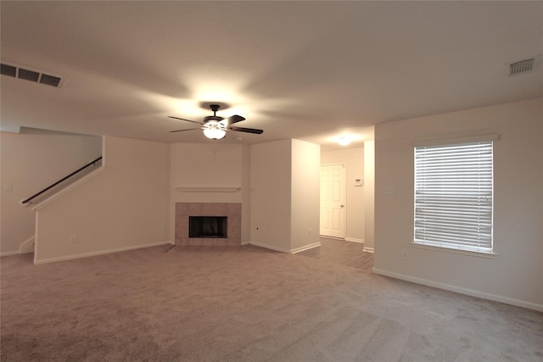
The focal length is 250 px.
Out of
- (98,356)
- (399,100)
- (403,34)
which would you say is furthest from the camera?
(399,100)

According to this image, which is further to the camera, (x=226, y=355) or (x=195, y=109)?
(x=195, y=109)

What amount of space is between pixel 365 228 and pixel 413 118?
2.82 metres

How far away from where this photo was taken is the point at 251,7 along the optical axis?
1.54 metres

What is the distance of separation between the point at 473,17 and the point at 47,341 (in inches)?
168

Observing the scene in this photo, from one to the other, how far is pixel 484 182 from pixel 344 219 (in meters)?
3.94

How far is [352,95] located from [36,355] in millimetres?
3949

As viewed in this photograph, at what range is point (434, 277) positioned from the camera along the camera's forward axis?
3.77m

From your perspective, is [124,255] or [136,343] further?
[124,255]

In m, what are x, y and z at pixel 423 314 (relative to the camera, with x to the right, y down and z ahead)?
(1.75, 1.54, 2.91)

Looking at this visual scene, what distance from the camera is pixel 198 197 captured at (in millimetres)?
6355

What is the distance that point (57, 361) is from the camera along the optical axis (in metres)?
2.08

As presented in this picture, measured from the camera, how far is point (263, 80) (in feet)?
8.43

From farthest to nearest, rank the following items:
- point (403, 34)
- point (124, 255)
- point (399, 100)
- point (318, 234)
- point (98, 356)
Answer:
point (318, 234) > point (124, 255) > point (399, 100) > point (98, 356) > point (403, 34)

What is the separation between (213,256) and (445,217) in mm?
4186

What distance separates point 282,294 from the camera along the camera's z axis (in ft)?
11.2

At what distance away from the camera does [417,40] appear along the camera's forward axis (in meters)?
1.87

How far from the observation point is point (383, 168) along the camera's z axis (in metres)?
4.31

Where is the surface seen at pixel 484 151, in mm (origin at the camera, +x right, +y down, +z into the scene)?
(2887, -403, 3445)

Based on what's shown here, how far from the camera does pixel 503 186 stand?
10.8ft

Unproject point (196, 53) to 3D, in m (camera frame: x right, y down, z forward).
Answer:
(-0.61, -1.04, 2.08)

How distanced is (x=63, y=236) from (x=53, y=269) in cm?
76

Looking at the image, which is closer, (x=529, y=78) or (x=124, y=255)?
(x=529, y=78)
